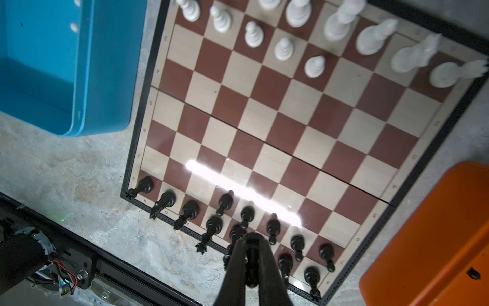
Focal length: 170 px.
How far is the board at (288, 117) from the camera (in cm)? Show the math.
Real span ≈ 28.2 cm
Edges: (153, 44), (409, 184)
Apparent span = √((409 - 153)² + (184 - 44)²) = 292 px
Depth = focal length × real span / apparent span = 170 × 28.2 / 292 = 16.4 cm
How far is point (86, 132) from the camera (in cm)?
17.4
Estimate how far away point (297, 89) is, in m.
0.16
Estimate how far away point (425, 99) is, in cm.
14.8
